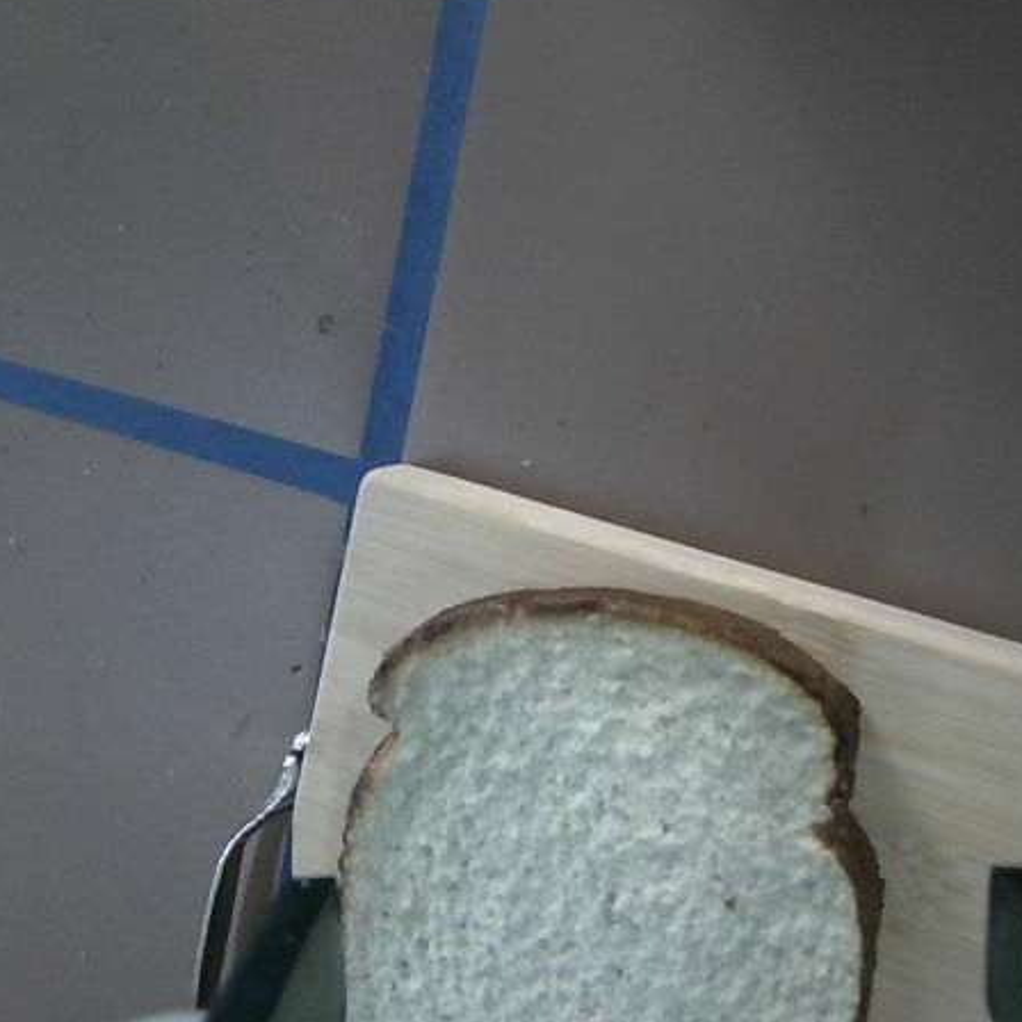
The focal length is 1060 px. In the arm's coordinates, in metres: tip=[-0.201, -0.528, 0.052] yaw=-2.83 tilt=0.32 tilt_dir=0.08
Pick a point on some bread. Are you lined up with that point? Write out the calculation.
Bread: pixel (607, 856)
Going straight down, the gripper lands at: (690, 843)
Gap right in the picture ≈ -0.015 m
Gap up in the picture ≈ -0.005 m
Picture right, in the arm's axes = (cos(yaw), sin(yaw)) = (cos(-2.83), sin(-2.83)) = (-0.952, -0.307)
Picture up, in the arm's axes = (-sin(yaw), cos(yaw)) = (0.307, -0.952)
Move = gap right * picture right + gap up * picture up = -0.015 * (-0.952, -0.307) + (-0.005) * (0.307, -0.952) = (0.013, 0.009) m
New position = tip + move = (-0.201, -0.528) + (0.013, 0.009) = (-0.188, -0.519) m
Length of the move = sqrt(0.013^2 + 0.009^2) = 0.016 m
Lined up (within 0.02 m)? 0.016 < 0.02, so yes
